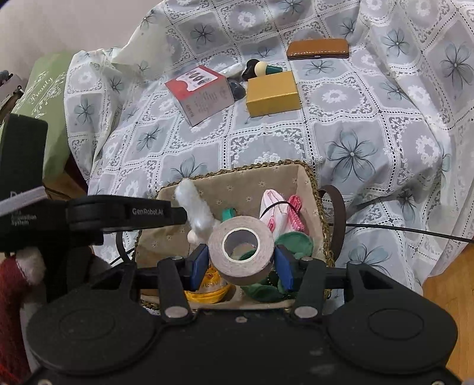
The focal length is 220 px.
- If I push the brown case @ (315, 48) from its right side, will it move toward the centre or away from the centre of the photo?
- Toward the centre.
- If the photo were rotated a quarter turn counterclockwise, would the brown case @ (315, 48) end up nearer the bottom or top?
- Top.
